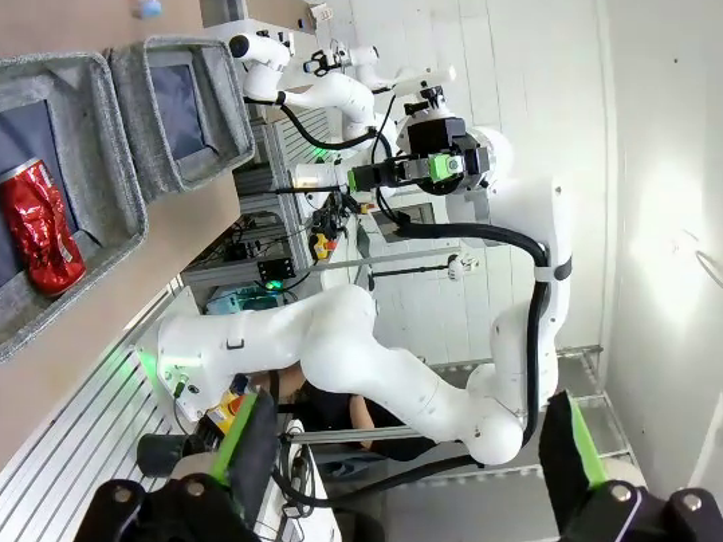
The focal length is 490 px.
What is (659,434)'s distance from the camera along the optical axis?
277.5 centimetres

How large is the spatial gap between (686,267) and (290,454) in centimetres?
256.1

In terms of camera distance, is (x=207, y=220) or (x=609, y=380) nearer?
(x=207, y=220)

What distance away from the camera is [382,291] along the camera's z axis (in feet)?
13.191

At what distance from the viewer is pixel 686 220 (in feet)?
8.022

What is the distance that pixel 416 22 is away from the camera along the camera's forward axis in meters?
3.146

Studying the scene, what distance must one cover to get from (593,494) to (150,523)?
94 millimetres

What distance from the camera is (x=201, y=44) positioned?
72.5 centimetres

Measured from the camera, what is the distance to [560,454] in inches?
4.46

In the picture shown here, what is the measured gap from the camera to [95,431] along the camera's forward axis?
2.114ft

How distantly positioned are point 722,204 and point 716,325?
0.669 m

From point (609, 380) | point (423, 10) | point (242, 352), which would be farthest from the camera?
point (609, 380)

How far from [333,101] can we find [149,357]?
1020mm

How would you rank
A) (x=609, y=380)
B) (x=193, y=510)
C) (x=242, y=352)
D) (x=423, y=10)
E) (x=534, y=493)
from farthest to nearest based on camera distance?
(x=609, y=380) → (x=423, y=10) → (x=534, y=493) → (x=242, y=352) → (x=193, y=510)

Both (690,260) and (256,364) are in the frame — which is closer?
(256,364)

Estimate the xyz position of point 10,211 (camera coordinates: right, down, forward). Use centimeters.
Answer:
(-32.6, -5.7, 36.7)

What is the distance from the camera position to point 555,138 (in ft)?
11.030

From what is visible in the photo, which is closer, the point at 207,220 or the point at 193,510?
the point at 193,510

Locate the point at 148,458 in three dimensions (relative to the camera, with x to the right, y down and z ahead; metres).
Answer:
(-0.368, 0.315, 0.736)

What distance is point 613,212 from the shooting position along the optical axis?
3.559 m

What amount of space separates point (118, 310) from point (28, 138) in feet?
0.791

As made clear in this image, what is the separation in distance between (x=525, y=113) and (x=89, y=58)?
3389 mm

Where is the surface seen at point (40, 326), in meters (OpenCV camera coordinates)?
(-0.263, 0.043, 0.337)
